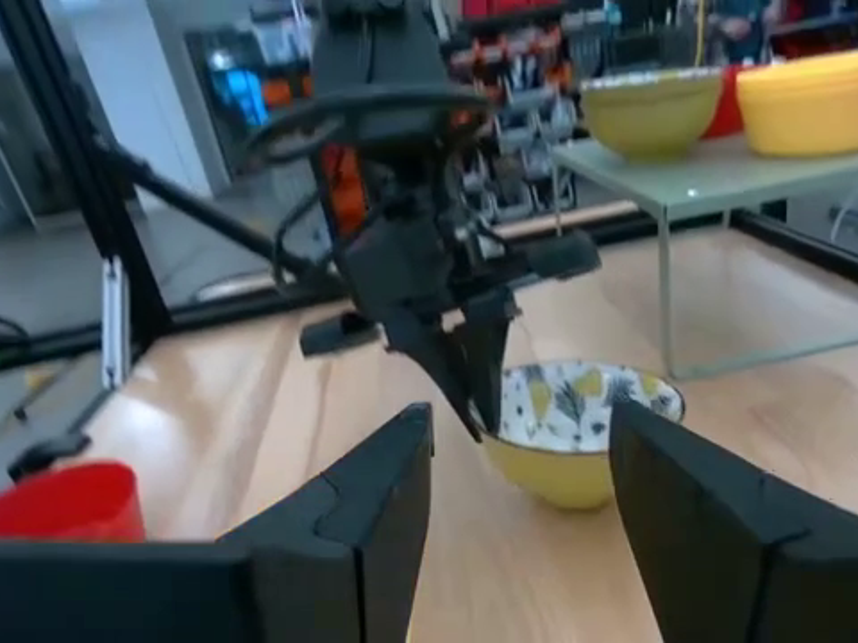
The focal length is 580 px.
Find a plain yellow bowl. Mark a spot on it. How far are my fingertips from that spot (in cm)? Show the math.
Where the fingertips would meet: at (515, 422), depth ≈ 10.9 cm
Plain yellow bowl: at (824, 122), depth ≈ 38.5 cm
Forward = object depth - fingertip depth = 38.5 - 10.9 = 27.6 cm
Right of the fingertips ≈ 23.5 cm
Down from the fingertips ≈ -15.4 cm
Straight-line distance = √(forward² + right² + down²) = √(27.6² + 23.5² + (-15.4)²) = 39.4 cm
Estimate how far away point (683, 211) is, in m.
0.382
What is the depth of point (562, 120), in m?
2.182
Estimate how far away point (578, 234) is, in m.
0.306
